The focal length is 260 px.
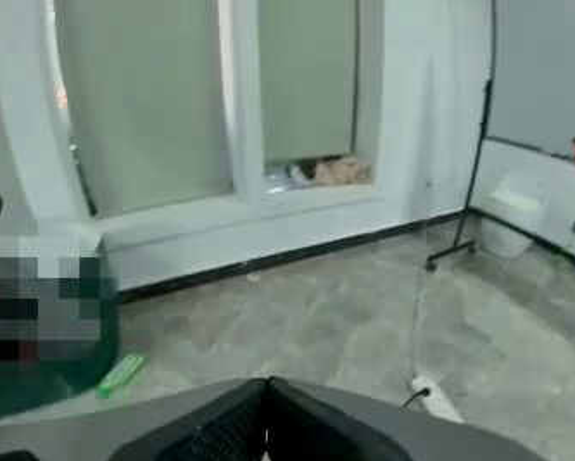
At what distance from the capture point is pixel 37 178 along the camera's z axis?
0.93 meters

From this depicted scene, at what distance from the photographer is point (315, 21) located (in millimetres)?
1279

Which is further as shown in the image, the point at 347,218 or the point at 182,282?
the point at 347,218

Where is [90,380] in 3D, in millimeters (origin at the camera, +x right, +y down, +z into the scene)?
(-765, 584, 758)

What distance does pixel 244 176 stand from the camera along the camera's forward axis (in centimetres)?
133.4

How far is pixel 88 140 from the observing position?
1.02 meters

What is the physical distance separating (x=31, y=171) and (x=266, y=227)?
1.27 meters

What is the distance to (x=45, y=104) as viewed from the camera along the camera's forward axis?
84.1 centimetres

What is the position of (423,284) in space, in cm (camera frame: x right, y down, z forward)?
(82.4, 31.2, 146.4)

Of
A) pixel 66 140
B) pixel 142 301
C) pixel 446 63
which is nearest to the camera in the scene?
pixel 66 140

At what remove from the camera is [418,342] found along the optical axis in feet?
3.49

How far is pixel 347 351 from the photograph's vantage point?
103.7 centimetres

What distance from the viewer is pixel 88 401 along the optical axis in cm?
72.0

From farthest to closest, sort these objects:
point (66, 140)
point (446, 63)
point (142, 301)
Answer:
point (446, 63) → point (142, 301) → point (66, 140)

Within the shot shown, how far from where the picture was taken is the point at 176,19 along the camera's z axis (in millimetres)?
982

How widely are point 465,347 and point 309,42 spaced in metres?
1.76

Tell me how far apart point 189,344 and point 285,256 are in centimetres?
80.9

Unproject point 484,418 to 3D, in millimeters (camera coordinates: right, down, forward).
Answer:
(742, 673, 700)

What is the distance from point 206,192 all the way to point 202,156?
8.04 inches

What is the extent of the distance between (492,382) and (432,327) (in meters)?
0.38

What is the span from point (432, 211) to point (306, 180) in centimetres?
128.0

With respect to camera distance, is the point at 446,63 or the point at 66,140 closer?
the point at 66,140

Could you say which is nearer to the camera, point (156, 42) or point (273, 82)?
point (156, 42)
